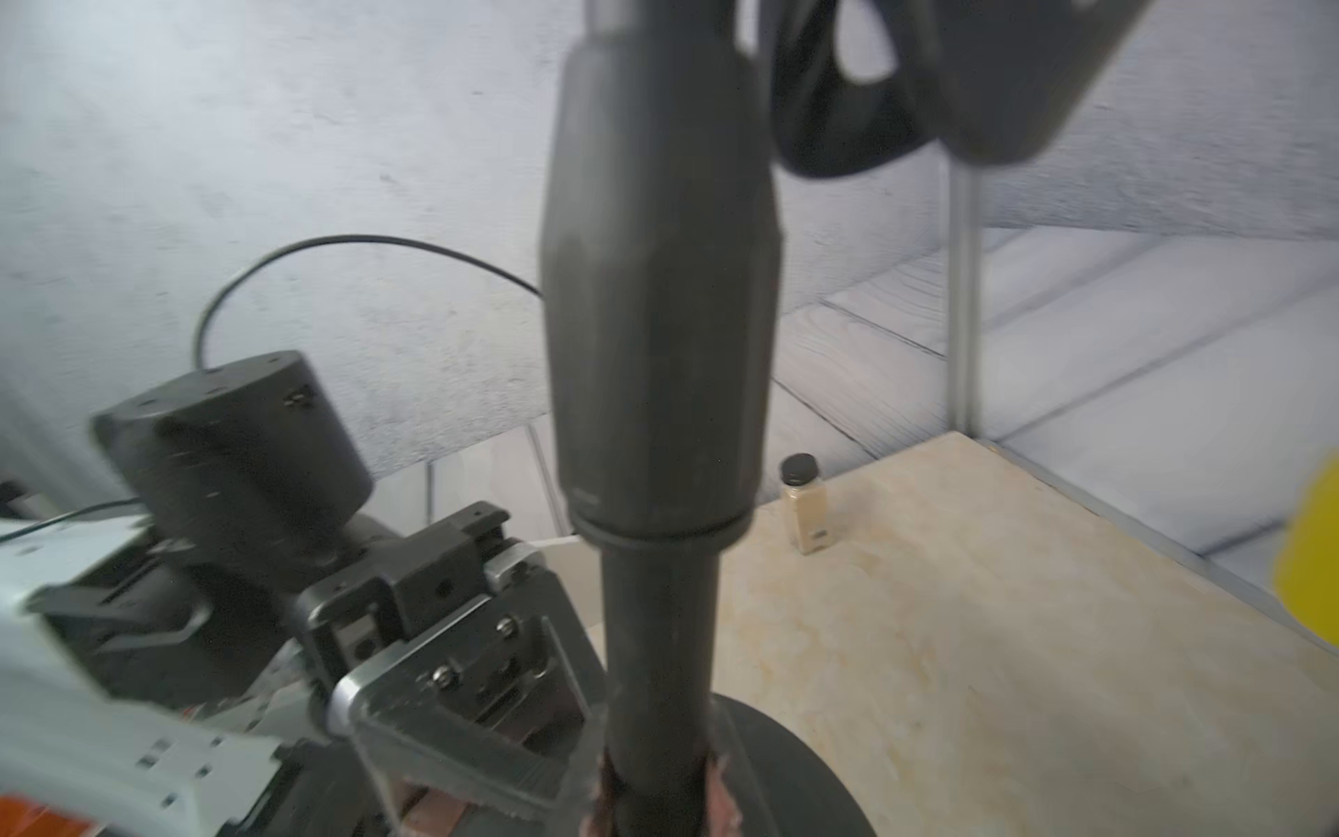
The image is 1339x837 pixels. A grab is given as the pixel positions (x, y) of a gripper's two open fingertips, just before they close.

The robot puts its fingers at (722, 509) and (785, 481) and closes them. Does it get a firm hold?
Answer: No

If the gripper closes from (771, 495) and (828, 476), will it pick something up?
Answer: Yes

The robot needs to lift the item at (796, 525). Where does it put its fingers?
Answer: [[771, 502], [828, 472]]

